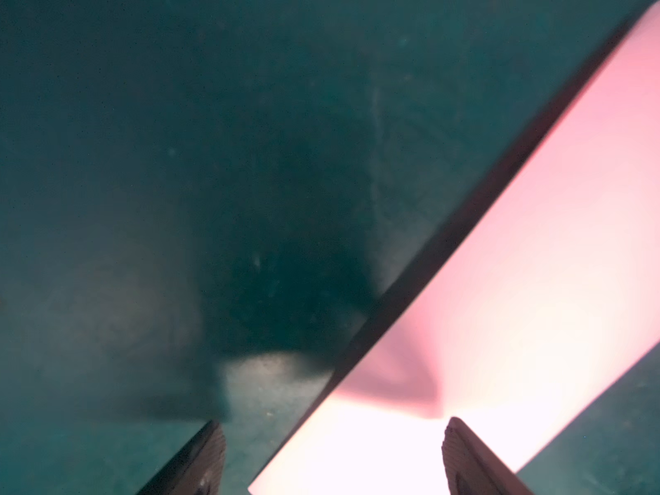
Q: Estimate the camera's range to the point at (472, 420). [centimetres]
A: The point at (472, 420) sits about 11cm away.
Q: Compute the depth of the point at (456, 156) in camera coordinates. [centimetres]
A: Somewhere near 8cm.
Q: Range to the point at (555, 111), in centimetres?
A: It's roughly 8cm from the lens.
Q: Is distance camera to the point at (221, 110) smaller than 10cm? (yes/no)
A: yes
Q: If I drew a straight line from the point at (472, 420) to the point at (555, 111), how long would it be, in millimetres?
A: 111mm or so.
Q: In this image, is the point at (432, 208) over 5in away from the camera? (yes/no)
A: no
